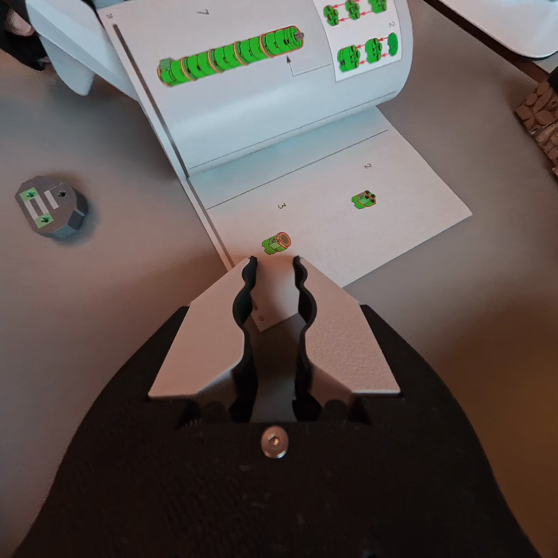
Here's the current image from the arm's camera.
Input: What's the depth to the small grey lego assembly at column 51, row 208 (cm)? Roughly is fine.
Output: 15 centimeters.
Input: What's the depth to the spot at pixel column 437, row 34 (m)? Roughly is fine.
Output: Its depth is about 0.23 meters.
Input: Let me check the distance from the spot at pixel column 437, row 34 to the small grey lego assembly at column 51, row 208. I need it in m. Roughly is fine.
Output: ~0.37 meters
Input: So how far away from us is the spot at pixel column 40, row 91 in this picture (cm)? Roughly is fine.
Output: About 20 centimeters from the camera.
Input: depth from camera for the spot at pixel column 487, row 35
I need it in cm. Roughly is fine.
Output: It's about 24 centimeters away.
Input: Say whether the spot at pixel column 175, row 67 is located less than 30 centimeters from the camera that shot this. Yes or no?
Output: Yes.
